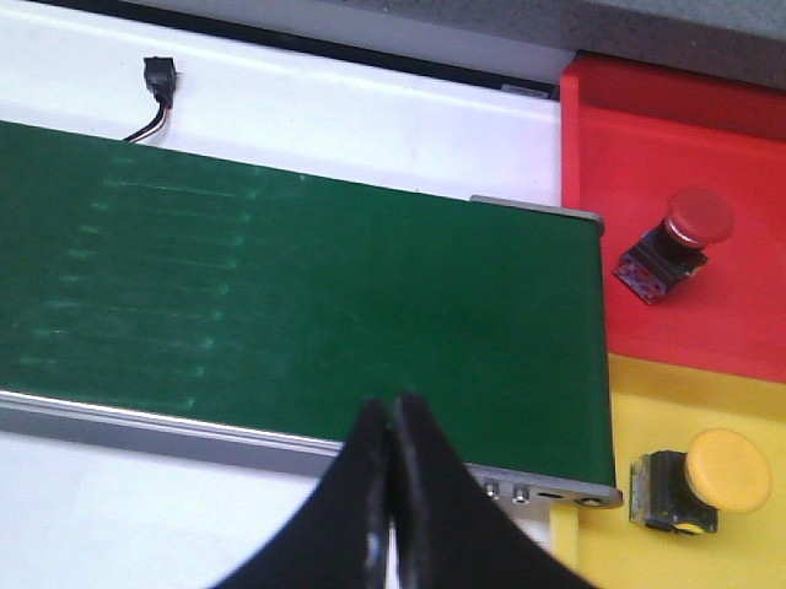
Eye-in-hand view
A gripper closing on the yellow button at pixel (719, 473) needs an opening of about 3.8 cm.
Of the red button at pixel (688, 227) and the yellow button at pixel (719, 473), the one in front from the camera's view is the yellow button.
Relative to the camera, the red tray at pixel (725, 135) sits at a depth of 49.3 cm.
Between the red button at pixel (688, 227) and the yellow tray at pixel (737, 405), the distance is 11.3 cm.
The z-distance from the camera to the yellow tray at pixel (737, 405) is 36.5 cm.
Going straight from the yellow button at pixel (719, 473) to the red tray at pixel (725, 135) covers 32.3 cm.
